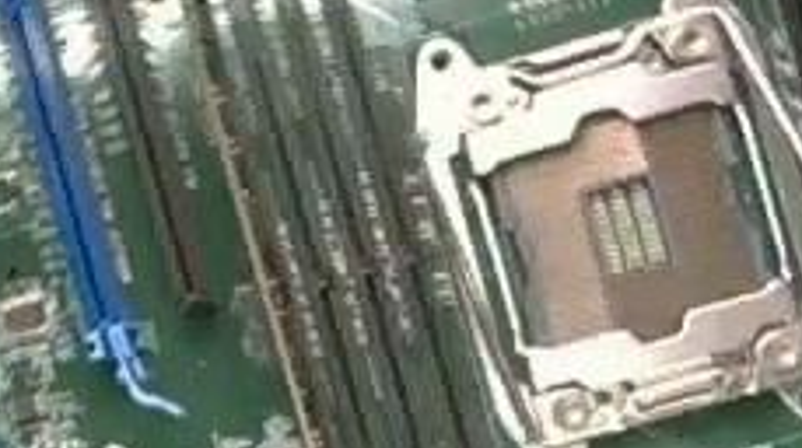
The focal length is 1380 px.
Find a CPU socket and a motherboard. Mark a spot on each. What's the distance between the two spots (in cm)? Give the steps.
CPU socket: at (642, 278), depth ≈ 30.2 cm
Motherboard: at (401, 131), depth ≈ 30.9 cm
Offset across the image ≈ 6.2 cm
Depth offset = 30.9 - 30.2 = 0.7 cm
Distance = √(offset across the image² + depth offset²) = √(6.2² + 0.7²) = 6.2 cm
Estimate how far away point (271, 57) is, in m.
0.311
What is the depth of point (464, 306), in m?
0.307
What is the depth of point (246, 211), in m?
0.310
